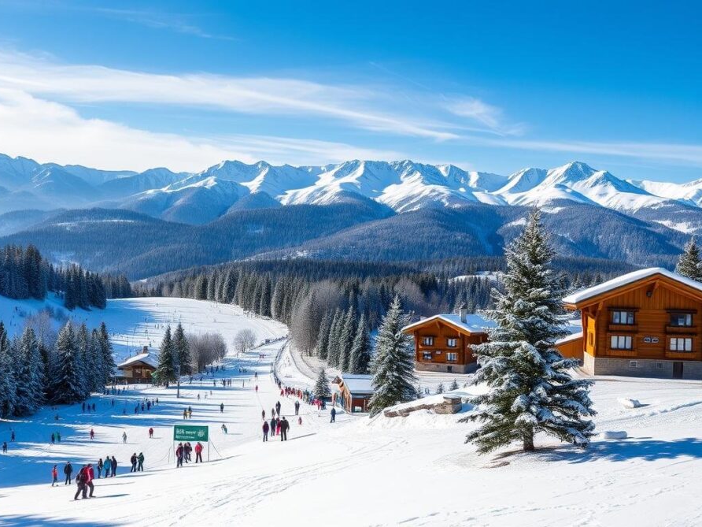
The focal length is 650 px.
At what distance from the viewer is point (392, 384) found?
39.5 m

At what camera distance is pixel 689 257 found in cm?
4357

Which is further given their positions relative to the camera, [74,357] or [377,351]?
[74,357]

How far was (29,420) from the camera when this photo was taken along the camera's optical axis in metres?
49.8

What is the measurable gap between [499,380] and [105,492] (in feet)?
49.4

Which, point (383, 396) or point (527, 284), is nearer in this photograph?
point (527, 284)

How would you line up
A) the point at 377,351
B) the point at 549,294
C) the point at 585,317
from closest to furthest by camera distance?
the point at 549,294 < the point at 585,317 < the point at 377,351

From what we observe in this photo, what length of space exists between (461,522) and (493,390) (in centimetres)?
592

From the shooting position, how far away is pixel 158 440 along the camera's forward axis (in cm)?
4096

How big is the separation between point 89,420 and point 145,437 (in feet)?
35.4

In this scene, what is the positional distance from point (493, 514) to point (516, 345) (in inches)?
224

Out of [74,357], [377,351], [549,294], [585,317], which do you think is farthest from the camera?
[74,357]

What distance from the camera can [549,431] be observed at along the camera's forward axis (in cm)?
1852

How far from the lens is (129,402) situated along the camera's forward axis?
60.2 metres

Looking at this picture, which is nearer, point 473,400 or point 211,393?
point 473,400

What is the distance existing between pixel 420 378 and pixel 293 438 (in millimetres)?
27113

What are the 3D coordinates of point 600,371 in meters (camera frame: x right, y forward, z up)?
(12.50, 33.20, -5.41)

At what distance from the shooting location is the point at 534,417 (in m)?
17.8

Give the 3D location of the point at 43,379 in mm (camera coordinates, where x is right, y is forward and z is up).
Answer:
(-28220, 57748, -10632)

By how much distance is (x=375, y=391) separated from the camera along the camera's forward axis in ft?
132

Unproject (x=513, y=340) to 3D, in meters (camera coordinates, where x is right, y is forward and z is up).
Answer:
(4.51, 18.27, -2.15)

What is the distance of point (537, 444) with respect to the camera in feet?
66.4

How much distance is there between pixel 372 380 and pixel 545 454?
22.1 meters
